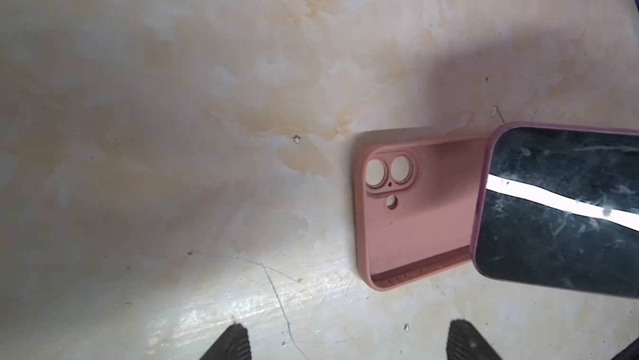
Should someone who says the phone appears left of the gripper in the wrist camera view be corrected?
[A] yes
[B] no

[A]

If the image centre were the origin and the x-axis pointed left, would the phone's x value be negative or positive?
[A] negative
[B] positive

[A]

